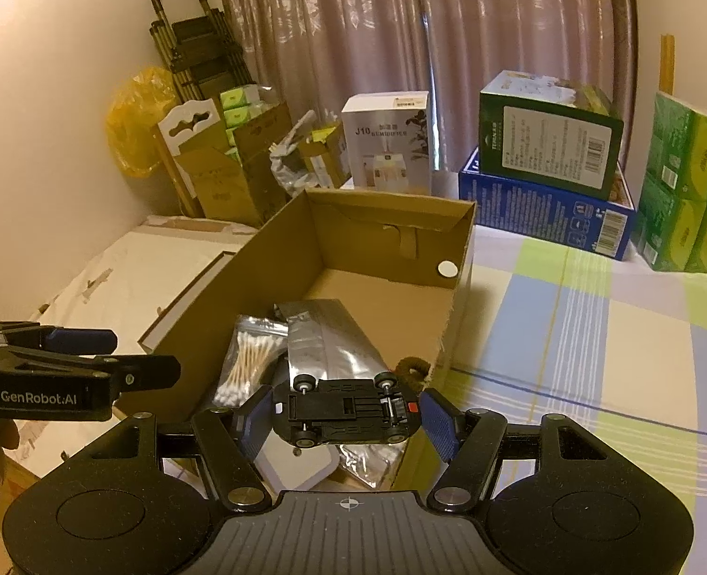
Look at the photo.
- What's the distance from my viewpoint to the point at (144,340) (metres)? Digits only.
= 0.703
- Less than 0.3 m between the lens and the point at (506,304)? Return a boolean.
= False
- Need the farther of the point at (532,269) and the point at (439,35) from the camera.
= point at (439,35)
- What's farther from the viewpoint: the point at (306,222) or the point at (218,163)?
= point at (218,163)
